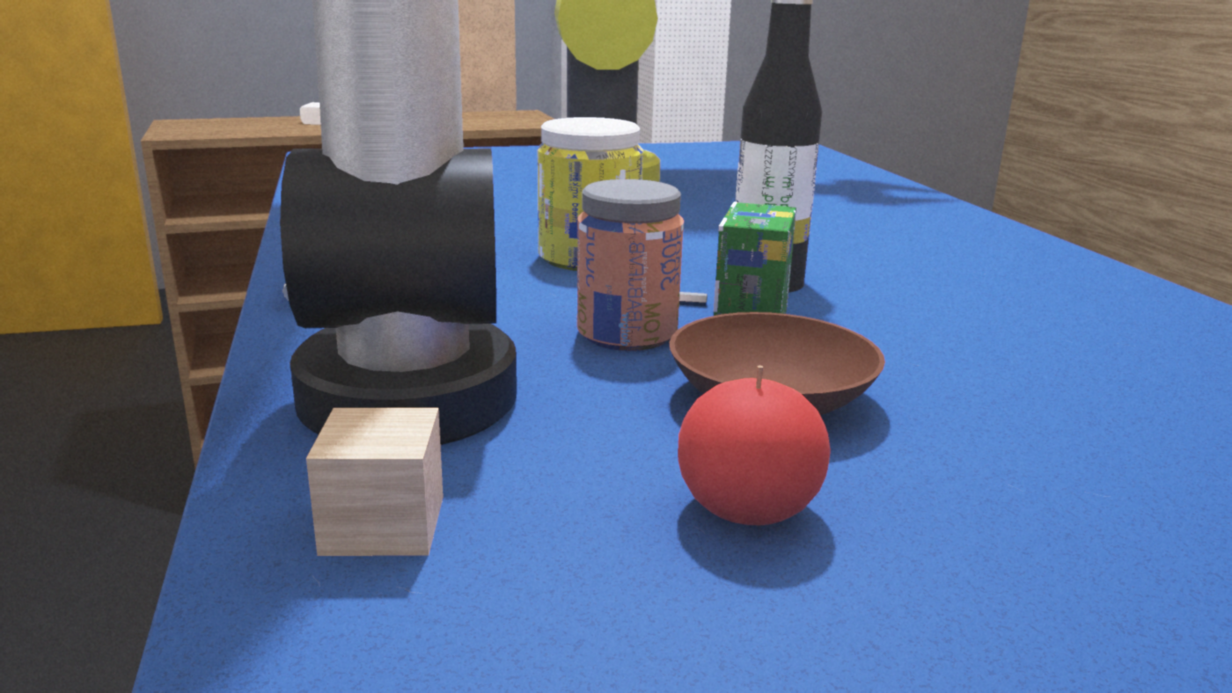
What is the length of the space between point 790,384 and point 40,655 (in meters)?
1.444

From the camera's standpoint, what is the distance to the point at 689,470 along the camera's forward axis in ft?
1.362

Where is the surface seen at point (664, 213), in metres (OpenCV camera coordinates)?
(0.031, -0.084, 0.590)

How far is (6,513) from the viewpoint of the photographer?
1855mm

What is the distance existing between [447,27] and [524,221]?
461mm

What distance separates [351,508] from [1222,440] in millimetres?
466

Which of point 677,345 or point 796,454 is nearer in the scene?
point 796,454

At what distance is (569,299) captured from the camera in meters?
0.714

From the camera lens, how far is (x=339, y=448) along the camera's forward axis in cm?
39.1

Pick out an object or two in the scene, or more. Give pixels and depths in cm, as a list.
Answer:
- jar (629,264): 59.2 cm
- bowl (781,354): 59.2 cm

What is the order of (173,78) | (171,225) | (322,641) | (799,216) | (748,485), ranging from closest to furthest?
(322,641), (748,485), (799,216), (171,225), (173,78)

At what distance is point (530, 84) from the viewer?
10.770ft

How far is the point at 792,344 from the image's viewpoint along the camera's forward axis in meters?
0.593

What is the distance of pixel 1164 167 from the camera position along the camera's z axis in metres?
3.334

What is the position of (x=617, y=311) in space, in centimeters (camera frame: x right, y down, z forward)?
(0.1, -2.2, 60.5)

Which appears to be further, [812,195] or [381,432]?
[812,195]

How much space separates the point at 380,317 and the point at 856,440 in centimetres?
26.2

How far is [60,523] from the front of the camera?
1.825 m
